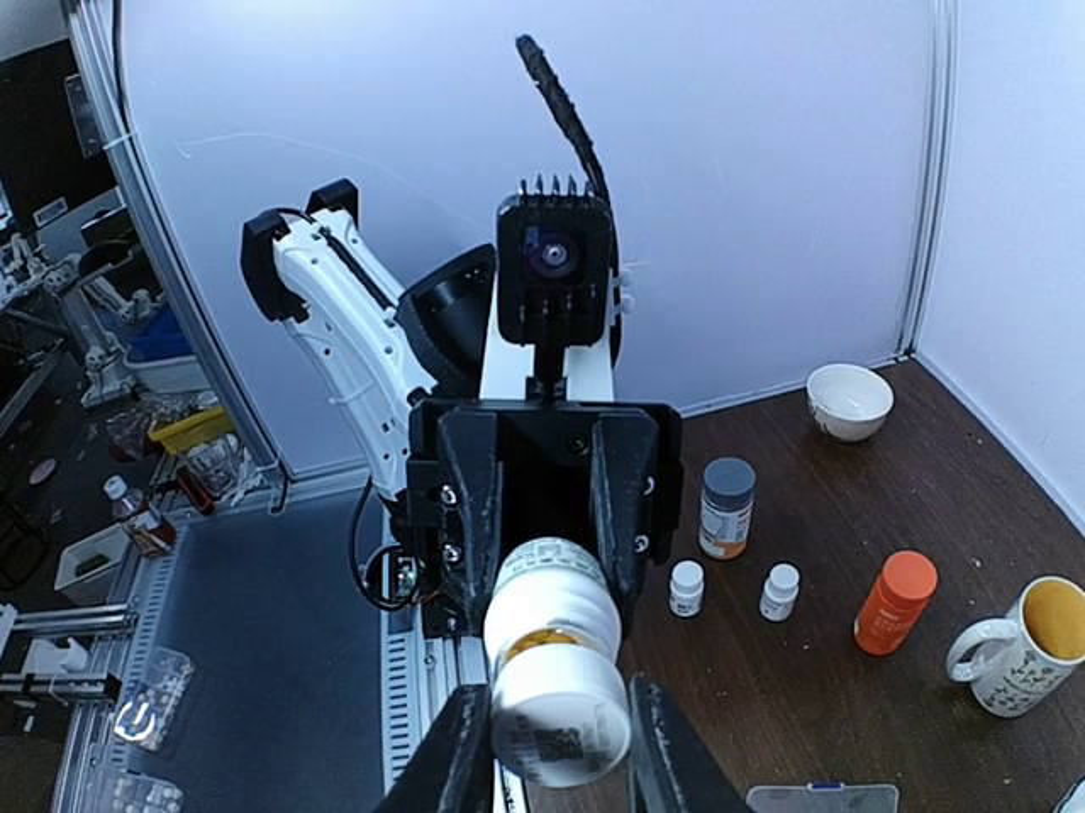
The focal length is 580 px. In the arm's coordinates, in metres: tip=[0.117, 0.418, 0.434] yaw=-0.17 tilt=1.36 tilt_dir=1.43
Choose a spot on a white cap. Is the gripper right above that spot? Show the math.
White cap: at (563, 729)
Spot straight below the gripper: (560, 710)
Gap right in the picture ≈ 0.001 m
Gap up in the picture ≈ -0.006 m
Picture right, in the arm's axes = (cos(yaw), sin(yaw)) = (cos(-0.17), sin(-0.17)) = (0.986, -0.169)
Picture up, in the arm's axes = (-sin(yaw), cos(yaw)) = (0.169, 0.986)
Move = gap right × picture right + gap up × picture up = 0.001 × (0.986, -0.169) + (-0.006) × (0.169, 0.986) = (0.000, -0.006) m
Goal = tip + move = (0.117, 0.418) + (0.000, -0.006) = (0.117, 0.412) m
Distance to move = √(0.000² + (-0.006)²) = 0.006 m
Lined up (within 0.02 m)? 0.006 < 0.02, so yes
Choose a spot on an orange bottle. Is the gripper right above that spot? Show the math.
Orange bottle: at (906, 583)
Spot straight below the gripper: (560, 710)
Gap right in the picture ≈ 0.259 m
Gap up in the picture ≈ 0.197 m
Picture right, in the arm's axes = (cos(yaw), sin(yaw)) = (cos(-0.17), sin(-0.17)) = (0.986, -0.169)
Picture up, in the arm's axes = (-sin(yaw), cos(yaw)) = (0.169, 0.986)
Move = gap right × picture right + gap up × picture up = 0.259 × (0.986, -0.169) + 0.197 × (0.169, 0.986) = (0.289, 0.150) m
Goal = tip + move = (0.117, 0.418) + (0.289, 0.150) = (0.406, 0.568) m
Distance to move = √(0.289² + 0.150²) = 0.326 m
Lined up (within 0.02 m)? 0.326 ≥ 0.02, so no
